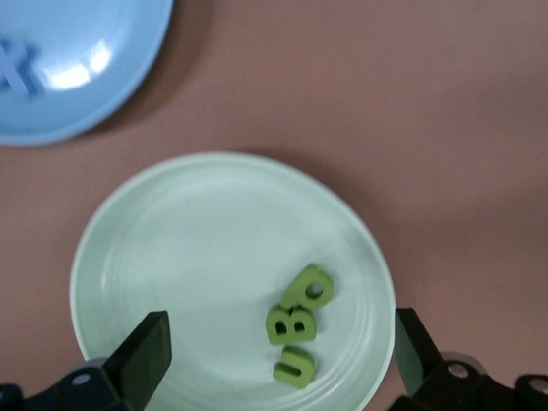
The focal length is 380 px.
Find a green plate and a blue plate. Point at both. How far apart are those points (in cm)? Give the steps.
Green plate: at (205, 238), depth ~ 24.2 cm
Blue plate: at (83, 7), depth ~ 22.4 cm
Offset in the image plane ~ 15.6 cm
Depth offset = 24.2 - 22.4 = 1.8 cm
Total distance = sqrt(offset in the image plane**2 + depth offset**2) = sqrt(15.6**2 + 1.8**2) = 15.7 cm
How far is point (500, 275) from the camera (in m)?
0.24
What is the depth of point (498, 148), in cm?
22.3
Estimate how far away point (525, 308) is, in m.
0.24
